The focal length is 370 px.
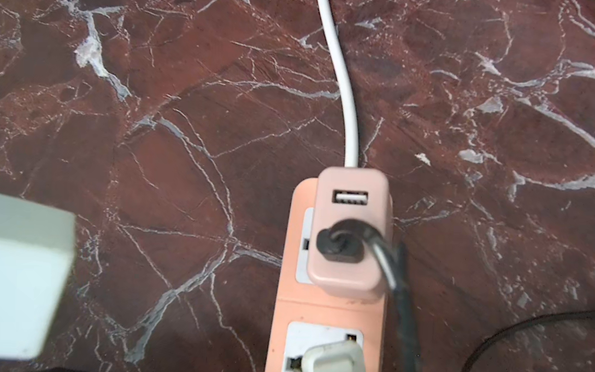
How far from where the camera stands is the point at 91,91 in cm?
28.2

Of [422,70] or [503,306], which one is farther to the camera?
[422,70]

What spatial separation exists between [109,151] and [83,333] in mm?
107

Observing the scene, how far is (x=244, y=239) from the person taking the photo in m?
0.21

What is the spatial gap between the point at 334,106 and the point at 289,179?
0.05 m

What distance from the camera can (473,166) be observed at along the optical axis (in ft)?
0.64

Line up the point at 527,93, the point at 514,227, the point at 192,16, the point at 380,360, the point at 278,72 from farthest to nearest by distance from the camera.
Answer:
1. the point at 192,16
2. the point at 278,72
3. the point at 527,93
4. the point at 514,227
5. the point at 380,360

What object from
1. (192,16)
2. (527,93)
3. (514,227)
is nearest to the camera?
(514,227)

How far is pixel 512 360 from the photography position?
0.16m

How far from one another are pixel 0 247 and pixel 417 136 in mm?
185

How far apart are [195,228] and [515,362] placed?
0.18 m

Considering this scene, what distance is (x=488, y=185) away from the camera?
189 millimetres

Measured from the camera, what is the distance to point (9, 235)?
0.09 meters

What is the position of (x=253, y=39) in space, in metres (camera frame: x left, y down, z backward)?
(0.028, -0.091, -0.260)

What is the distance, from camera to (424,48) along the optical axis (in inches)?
8.87

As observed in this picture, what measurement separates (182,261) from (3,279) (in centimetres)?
13.5

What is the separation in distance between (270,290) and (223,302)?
0.088ft

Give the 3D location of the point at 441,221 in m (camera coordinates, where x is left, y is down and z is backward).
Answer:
(-0.078, 0.018, -0.189)

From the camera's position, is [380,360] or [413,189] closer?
[380,360]

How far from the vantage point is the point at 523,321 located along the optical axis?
163mm

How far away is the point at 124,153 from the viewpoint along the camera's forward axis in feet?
0.84

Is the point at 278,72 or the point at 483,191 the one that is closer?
the point at 483,191

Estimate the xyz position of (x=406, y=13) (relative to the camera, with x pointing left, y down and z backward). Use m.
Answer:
(-0.072, -0.103, -0.237)
